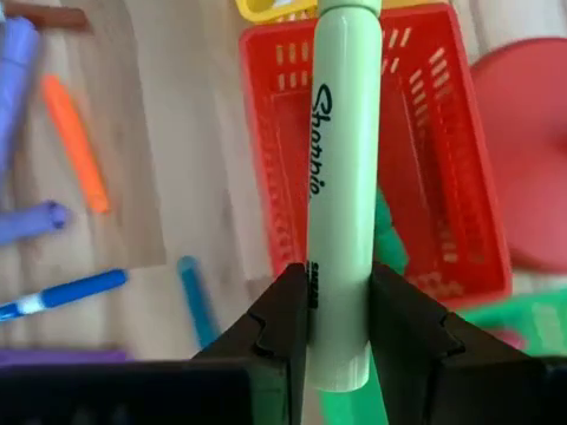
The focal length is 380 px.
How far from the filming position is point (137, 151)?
241mm

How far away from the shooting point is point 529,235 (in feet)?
0.68

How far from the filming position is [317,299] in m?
0.09

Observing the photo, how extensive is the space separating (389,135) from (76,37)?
209mm

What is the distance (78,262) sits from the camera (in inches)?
9.27

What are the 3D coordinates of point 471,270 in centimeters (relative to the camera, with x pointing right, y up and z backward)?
(10.0, -3.1, -19.6)

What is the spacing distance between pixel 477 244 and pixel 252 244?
0.420ft

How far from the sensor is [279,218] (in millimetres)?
197

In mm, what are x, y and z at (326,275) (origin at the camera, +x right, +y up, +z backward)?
(10, -14, -86)

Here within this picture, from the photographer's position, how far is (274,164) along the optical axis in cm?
21.4

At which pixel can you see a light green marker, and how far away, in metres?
(341, 167), 0.084 metres

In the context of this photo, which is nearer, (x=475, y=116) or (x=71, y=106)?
(x=475, y=116)

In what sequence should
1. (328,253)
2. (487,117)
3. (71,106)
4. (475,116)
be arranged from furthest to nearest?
(71,106), (487,117), (475,116), (328,253)

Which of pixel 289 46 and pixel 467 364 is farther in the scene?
pixel 289 46

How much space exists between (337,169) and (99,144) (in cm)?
20.4

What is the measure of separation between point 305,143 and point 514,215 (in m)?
0.13

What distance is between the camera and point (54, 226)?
22.7cm

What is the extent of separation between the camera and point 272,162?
0.21 m
